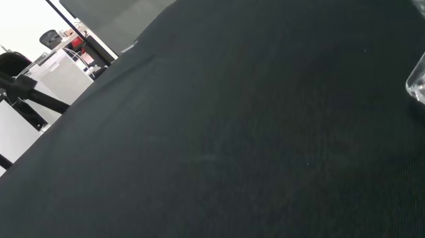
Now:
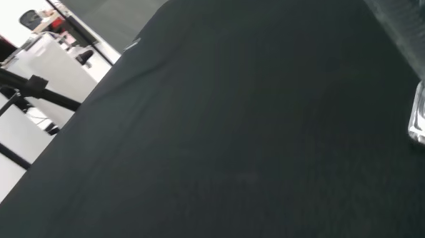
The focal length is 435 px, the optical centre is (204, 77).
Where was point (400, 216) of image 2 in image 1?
[392, 193]
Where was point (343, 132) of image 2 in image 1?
[328, 100]
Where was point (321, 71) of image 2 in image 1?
[310, 40]
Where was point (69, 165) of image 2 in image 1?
[42, 164]
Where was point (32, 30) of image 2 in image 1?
[51, 49]
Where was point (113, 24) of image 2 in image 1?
[125, 39]
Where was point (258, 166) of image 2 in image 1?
[225, 147]
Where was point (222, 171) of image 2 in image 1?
[185, 156]
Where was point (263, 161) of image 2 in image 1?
[231, 141]
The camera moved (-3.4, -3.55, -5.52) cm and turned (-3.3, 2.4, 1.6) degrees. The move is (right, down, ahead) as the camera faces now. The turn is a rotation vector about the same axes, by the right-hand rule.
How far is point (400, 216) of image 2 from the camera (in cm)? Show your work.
In image 1: (392, 193)
Lens distortion: small
With the camera's turn undone = (392, 193) rotated by (3.3, -2.4, -1.6) degrees = (371, 160)
Shift in y = 160 - 216 = -56 px
Pixels from centre = 160 - 77 = 83 px
Depth = (focal length * move down - pixels from centre * move ahead) / shift = (435 * (-3.55) - 83 * (-5.52)) / (-56) = (-1544.25 - (-458.16)) / (-56) = -1086.09 / (-56) = 19.4 cm
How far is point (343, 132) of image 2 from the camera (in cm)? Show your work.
In image 1: (328, 100)
Lens distortion: small
With the camera's turn undone = (328, 100) rotated by (3.3, -2.4, -1.6) degrees = (309, 72)
Shift in y = 72 - 132 = -60 px
Pixels from centre = 72 - 77 = -5 px
Depth = (focal length * move down - pixels from centre * move ahead) / shift = (435 * (-3.55) - (-5) * (-5.52)) / (-60) = (-1544.25 - 27.6) / (-60) = -1571.85 / (-60) = 26.2 cm
